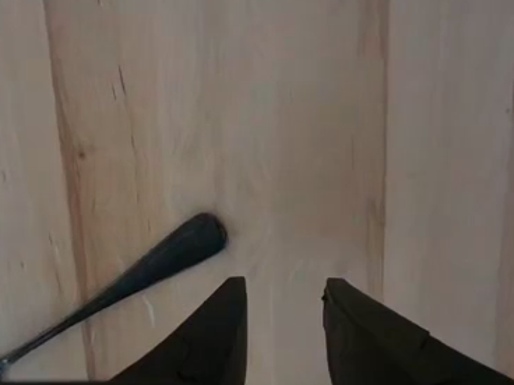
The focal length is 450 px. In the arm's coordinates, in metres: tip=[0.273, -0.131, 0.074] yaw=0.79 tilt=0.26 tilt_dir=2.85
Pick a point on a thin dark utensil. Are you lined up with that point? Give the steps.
Thin dark utensil: at (196, 242)
Spot straight below the gripper: (302, 245)
Offset right in the picture ~ -0.047 m
Offset up in the picture ~ 0.002 m
Picture right, in the arm's axes = (cos(yaw), sin(yaw)) = (cos(0.79), sin(0.79)) = (0.704, 0.710)
Picture up, in the arm's axes = (-sin(yaw), cos(yaw)) = (-0.710, 0.704)
Move = offset right * picture right + offset up * picture up = -0.047 * (0.704, 0.710) + 0.002 * (-0.710, 0.704) = (-0.035, -0.032) m
New position = tip + move = (0.273, -0.131) + (-0.035, -0.032) = (0.238, -0.163) m
Distance to move = sqrt((-0.035)**2 + (-0.032)**2) = 0.047 m
Lined up (within 0.02 m)? 0.047 >= 0.02, so no
